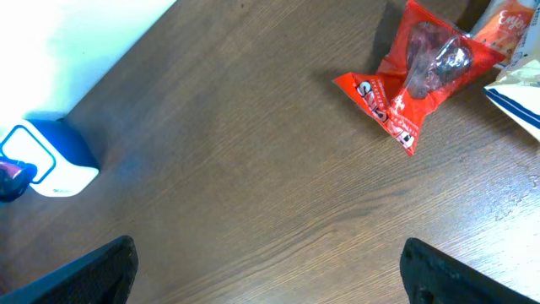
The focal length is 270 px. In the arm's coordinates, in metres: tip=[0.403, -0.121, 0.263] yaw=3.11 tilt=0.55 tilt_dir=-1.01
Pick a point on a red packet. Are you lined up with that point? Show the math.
Red packet: at (414, 72)
Spot straight below the gripper: (338, 182)
Offset right in the picture ≈ 0.083 m
Offset up in the picture ≈ 0.123 m
Picture right, in the arm's axes = (cos(yaw), sin(yaw)) = (cos(3.11), sin(3.11)) = (-1.000, 0.032)
Picture up, in the arm's axes = (-sin(yaw), cos(yaw)) = (-0.032, -1.000)
Move = offset right × picture right + offset up × picture up = 0.083 × (-1.000, 0.032) + 0.123 × (-0.032, -1.000) = (-0.087, -0.120) m
Goal = tip + move = (0.403, -0.121) + (-0.087, -0.120) = (0.316, -0.241) m
Distance to move = √((-0.087)² + (-0.120)²) = 0.148 m
Lined up (within 0.02 m)? 0.148 ≥ 0.02, so no
